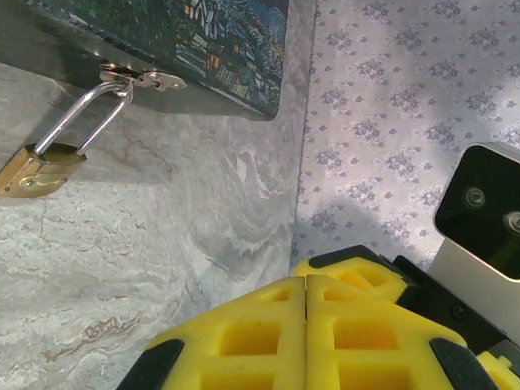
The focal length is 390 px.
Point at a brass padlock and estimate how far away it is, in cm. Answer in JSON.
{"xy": [43, 165], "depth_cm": 16.9}
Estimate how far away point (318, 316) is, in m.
0.070
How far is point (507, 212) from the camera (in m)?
0.140
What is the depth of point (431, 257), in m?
0.669
